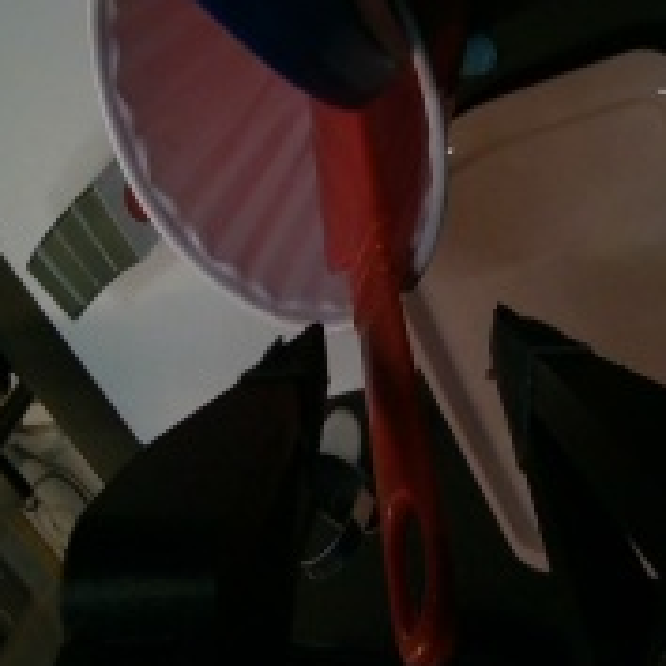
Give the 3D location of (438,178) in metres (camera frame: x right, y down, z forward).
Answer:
(0.024, -0.027, 0.134)

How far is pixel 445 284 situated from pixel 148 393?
25.6cm

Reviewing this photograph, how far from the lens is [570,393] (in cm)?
9.8

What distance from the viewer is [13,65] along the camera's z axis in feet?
1.099

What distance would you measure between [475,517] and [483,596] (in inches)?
2.49

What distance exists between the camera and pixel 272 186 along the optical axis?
0.202 metres

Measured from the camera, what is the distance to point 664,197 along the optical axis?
22.3cm

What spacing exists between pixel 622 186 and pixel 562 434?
0.158 metres

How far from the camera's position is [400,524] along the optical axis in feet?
0.407

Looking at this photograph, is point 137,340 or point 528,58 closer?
point 528,58

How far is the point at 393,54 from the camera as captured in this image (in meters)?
0.116

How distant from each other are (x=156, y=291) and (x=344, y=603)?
242mm

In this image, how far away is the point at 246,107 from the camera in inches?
7.96

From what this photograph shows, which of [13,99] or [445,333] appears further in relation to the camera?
[13,99]

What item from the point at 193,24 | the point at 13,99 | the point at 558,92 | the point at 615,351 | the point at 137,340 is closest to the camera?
the point at 193,24

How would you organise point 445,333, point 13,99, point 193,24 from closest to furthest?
1. point 193,24
2. point 445,333
3. point 13,99

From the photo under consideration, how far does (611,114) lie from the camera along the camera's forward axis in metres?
0.215

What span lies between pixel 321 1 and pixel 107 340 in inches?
15.32

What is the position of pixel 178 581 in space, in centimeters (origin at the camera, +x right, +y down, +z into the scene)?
(-1.8, 2.2, 7.3)

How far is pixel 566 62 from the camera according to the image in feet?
0.705

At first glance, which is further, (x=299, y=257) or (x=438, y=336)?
(x=438, y=336)

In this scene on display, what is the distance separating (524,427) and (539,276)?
6.16 inches

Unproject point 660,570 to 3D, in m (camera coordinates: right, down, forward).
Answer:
(0.042, 0.023, 0.074)
